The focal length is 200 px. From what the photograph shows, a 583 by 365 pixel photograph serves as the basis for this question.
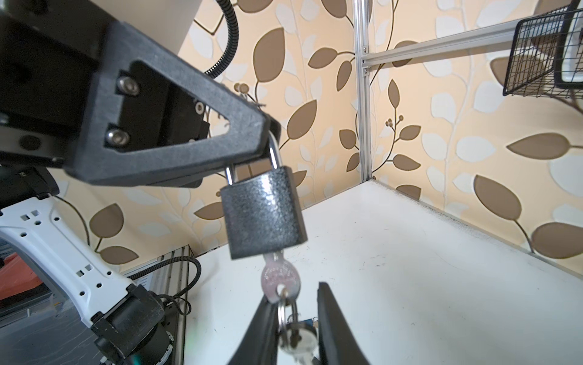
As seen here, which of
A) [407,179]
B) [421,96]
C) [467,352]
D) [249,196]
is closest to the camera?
[249,196]

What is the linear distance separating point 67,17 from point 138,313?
15.57 inches

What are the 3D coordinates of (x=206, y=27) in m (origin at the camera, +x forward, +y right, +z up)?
(0.525, -0.238, 0.362)

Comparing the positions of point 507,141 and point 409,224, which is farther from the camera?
point 409,224

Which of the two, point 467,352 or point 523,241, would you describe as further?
point 523,241

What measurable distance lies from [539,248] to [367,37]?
706 mm

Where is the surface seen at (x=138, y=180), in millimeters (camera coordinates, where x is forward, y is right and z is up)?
(88, -69, -1)

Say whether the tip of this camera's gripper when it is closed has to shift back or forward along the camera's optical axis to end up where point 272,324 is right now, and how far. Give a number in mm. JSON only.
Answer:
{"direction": "back", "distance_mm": 25}

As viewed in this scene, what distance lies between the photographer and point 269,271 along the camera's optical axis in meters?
0.080

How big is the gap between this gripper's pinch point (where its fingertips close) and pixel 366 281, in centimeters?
42.0

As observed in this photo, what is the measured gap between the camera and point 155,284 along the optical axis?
544 millimetres

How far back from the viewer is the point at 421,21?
1.744 feet

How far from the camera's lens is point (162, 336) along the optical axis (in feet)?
1.227

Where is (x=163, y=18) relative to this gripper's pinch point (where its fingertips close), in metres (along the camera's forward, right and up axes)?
(0.019, -0.074, 0.133)

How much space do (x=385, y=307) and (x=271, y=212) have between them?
1.415 feet

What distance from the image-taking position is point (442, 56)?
1.662 feet

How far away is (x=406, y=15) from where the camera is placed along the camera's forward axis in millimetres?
561

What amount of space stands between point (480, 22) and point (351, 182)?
59.1 centimetres

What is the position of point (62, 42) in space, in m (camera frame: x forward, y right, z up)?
(0.076, -0.088, 0.047)

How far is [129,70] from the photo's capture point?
85 mm

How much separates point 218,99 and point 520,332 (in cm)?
52.8

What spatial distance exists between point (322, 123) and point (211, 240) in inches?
21.76

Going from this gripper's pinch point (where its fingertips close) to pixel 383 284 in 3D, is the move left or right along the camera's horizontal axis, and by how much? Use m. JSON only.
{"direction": "right", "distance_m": 0.183}

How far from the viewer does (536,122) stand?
15.57 inches

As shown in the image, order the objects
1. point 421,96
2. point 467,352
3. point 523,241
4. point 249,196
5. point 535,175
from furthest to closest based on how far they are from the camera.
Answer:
point 421,96 > point 523,241 > point 535,175 > point 467,352 > point 249,196

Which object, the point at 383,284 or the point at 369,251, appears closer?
the point at 383,284

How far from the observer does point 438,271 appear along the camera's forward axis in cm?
44.2
